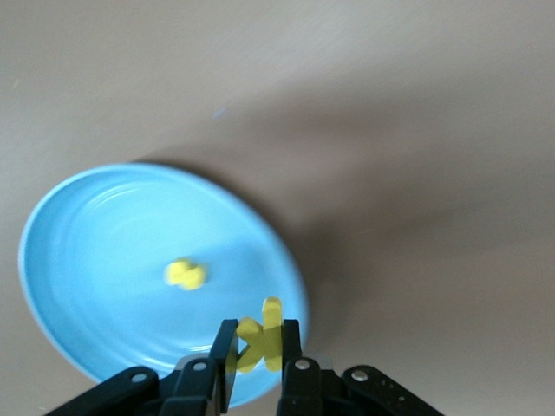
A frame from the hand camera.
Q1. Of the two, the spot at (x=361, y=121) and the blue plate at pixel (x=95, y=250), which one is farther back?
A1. the blue plate at pixel (x=95, y=250)

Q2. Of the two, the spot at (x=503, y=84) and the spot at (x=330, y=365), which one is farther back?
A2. the spot at (x=330, y=365)

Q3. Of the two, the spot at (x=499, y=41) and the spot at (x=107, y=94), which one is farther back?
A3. the spot at (x=107, y=94)

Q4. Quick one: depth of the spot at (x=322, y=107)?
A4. 189mm

